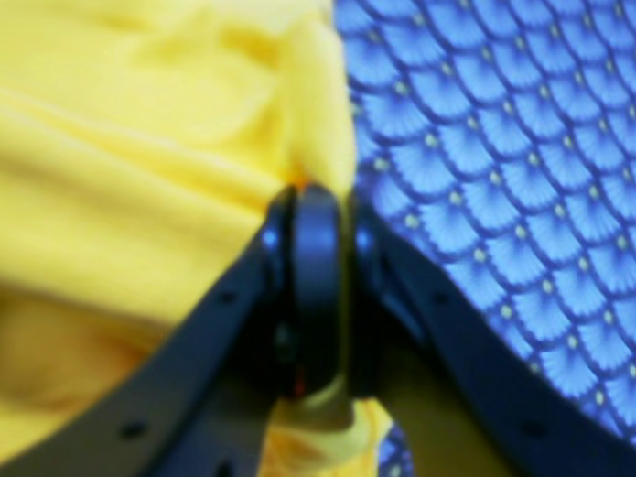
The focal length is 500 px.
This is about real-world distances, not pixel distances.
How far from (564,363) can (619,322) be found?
0.041 m

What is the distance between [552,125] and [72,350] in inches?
9.39

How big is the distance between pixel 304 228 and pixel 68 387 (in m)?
0.104

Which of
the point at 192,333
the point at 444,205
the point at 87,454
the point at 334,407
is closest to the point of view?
the point at 87,454

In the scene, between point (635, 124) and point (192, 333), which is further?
point (635, 124)

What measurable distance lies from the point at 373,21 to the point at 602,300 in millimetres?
174

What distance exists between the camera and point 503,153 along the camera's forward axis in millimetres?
242

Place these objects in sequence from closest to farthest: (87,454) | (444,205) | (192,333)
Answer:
(87,454) < (192,333) < (444,205)

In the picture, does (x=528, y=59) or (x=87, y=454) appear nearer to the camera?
(x=87, y=454)

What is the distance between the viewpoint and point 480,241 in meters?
0.227

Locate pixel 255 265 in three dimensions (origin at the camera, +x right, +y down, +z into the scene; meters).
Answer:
(-0.011, 0.005, 0.092)

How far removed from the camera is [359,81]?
226mm

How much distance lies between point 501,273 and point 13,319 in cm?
19.0

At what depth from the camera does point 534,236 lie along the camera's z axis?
0.780ft

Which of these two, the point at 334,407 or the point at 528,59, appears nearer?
the point at 334,407

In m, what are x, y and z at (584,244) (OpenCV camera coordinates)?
(0.133, 0.003, 0.244)

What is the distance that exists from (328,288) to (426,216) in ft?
0.456

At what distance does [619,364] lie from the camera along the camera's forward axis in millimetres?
235

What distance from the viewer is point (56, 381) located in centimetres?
15.1

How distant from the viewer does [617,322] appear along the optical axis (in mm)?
239

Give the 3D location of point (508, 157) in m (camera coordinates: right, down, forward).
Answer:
(0.093, -0.039, 0.243)

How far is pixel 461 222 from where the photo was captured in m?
0.226

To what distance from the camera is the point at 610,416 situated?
0.743ft
